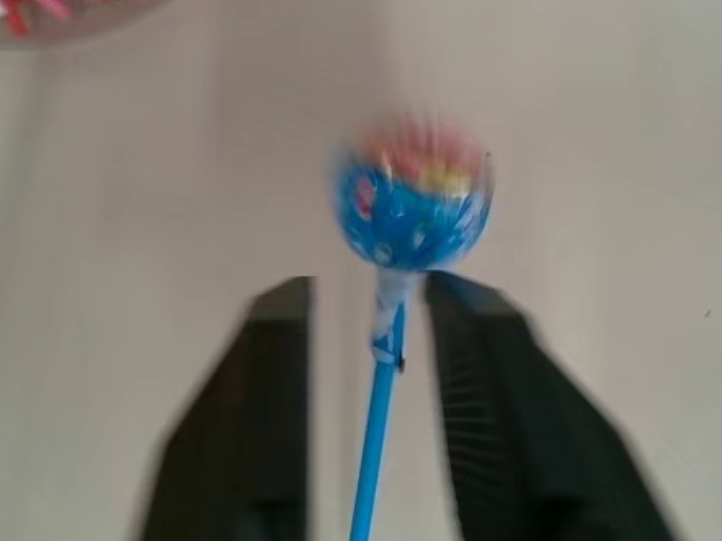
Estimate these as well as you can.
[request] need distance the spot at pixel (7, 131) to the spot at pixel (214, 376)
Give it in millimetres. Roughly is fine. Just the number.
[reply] 150
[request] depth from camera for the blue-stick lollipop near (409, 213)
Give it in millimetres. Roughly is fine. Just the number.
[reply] 110
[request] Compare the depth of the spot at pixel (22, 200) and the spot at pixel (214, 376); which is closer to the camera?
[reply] spot at pixel (214, 376)
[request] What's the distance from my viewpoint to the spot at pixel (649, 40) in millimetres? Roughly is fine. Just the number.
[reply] 185
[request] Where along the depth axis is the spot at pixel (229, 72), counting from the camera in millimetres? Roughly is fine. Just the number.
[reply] 187
